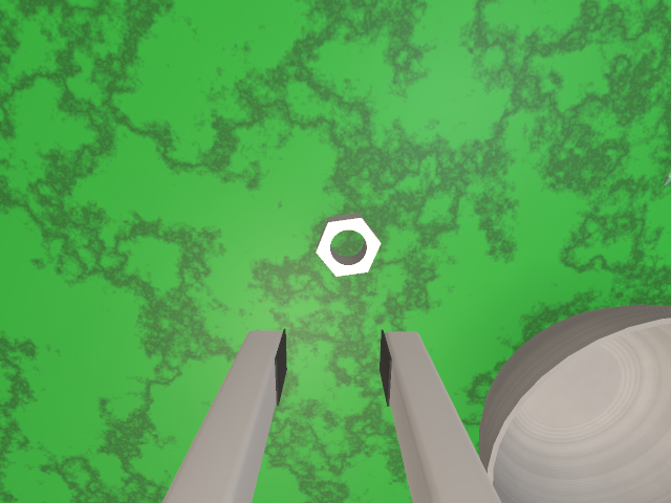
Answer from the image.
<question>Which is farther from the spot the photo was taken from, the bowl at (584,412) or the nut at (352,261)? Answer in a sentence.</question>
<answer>Of the bowl at (584,412) and the nut at (352,261), the one farther from the camera is the bowl.</answer>
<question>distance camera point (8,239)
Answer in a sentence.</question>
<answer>Seen from the camera, point (8,239) lies at a depth of 0.205m.</answer>
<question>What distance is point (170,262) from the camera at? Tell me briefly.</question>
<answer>The range from the camera to point (170,262) is 0.211m.</answer>
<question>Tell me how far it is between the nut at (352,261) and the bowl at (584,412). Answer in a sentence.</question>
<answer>The Euclidean distance from the nut at (352,261) to the bowl at (584,412) measures 0.203m.</answer>
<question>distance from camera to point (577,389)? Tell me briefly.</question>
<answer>The estimated depth of point (577,389) from the camera is 0.237m.</answer>
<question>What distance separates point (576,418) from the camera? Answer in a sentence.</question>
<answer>From where the picture was taken, point (576,418) is about 0.244m away.</answer>
